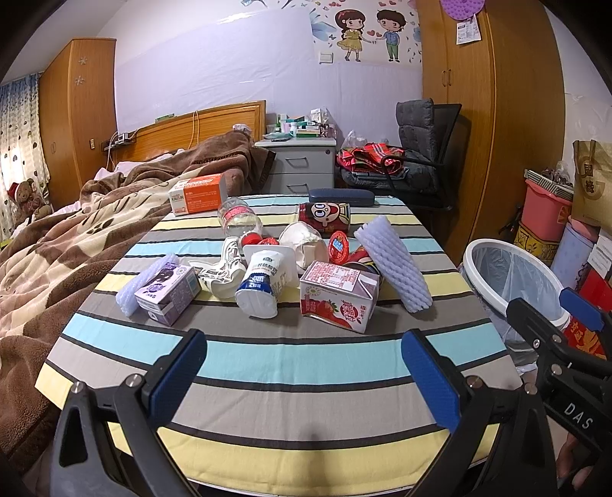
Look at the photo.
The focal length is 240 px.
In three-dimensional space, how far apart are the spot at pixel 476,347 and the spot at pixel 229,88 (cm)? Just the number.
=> 176.9
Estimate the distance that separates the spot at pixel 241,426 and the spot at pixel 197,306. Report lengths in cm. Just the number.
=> 15.4
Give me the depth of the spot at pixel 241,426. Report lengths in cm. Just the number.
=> 14.4
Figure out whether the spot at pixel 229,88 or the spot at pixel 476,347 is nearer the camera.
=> spot at pixel 476,347
